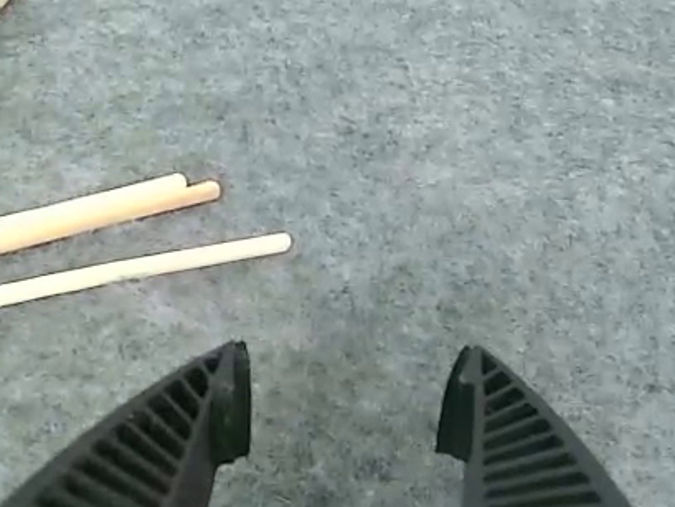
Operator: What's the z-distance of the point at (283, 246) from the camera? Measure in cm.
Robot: 20.0
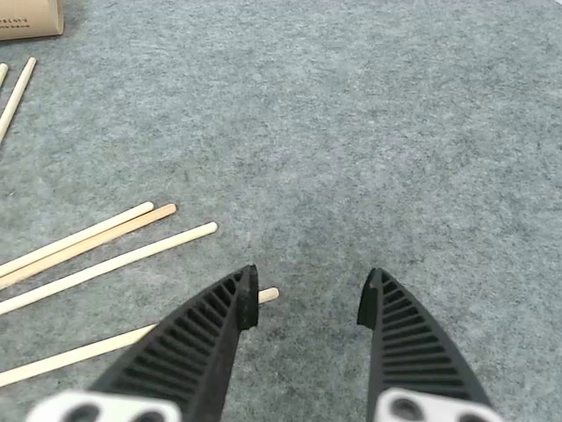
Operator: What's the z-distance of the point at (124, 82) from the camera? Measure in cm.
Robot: 26.9
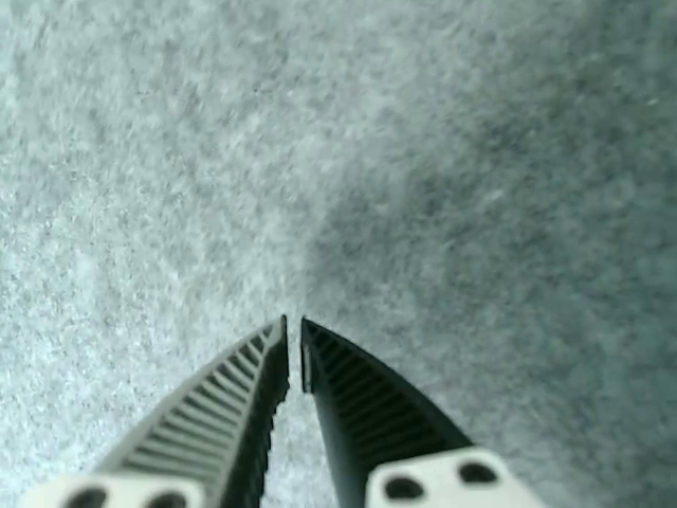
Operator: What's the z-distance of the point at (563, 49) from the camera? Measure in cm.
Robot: 9.1
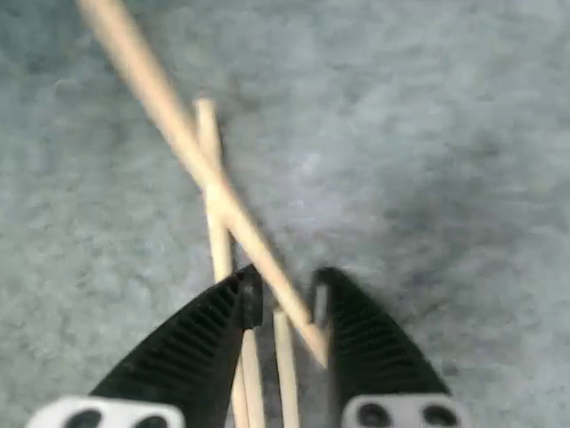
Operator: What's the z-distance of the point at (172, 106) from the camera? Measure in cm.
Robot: 12.0
